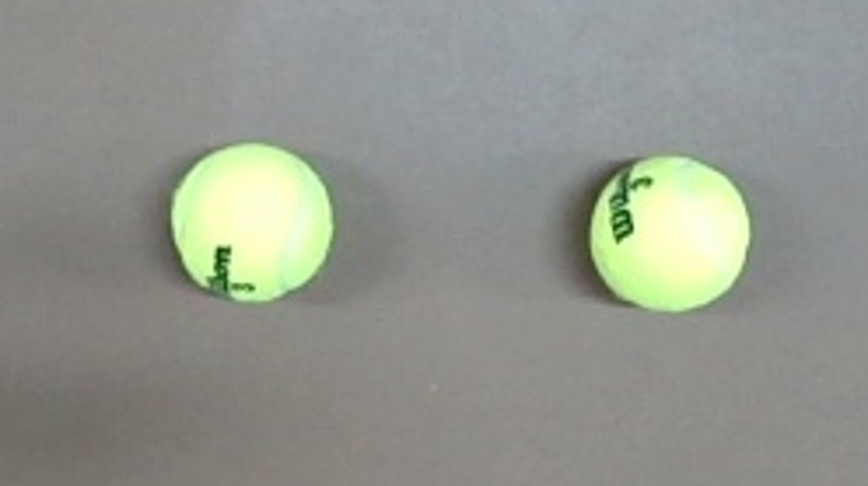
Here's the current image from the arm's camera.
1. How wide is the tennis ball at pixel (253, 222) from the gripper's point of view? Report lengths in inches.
around 2.6 in
